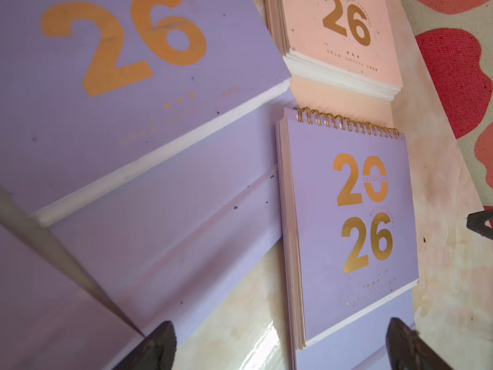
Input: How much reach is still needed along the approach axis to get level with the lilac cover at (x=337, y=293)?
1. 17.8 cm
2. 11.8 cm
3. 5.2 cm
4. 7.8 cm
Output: 3. 5.2 cm
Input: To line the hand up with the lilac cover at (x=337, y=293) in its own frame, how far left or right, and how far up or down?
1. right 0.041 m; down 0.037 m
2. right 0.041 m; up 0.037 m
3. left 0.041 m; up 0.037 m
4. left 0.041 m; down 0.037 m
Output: 1. right 0.041 m; down 0.037 m
